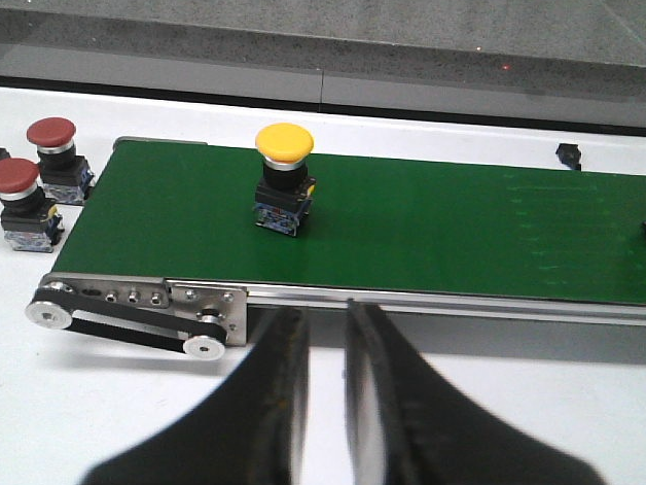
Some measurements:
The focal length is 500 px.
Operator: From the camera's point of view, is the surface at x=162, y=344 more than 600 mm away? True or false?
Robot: False
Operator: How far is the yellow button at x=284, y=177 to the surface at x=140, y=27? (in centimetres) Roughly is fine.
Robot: 33 cm
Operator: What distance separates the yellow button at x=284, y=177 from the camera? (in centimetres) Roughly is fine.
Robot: 34 cm
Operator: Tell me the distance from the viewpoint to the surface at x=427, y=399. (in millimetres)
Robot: 77 mm
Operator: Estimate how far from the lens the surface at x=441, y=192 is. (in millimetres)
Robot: 418 mm
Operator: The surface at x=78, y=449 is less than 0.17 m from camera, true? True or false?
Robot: False
